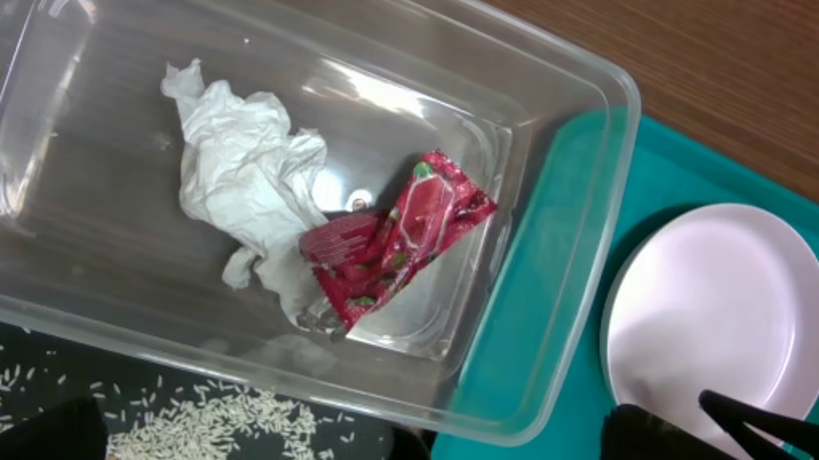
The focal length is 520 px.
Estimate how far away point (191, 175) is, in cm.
26.7
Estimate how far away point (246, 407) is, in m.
0.32
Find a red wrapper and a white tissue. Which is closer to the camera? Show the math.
Red wrapper: at (371, 249), depth ~ 29.2 cm
White tissue: at (249, 167), depth ~ 26.2 cm
Comparison: 26.2 < 29.2
Closer: white tissue
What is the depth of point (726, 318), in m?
0.38
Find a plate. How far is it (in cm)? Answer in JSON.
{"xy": [718, 324], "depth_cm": 37.5}
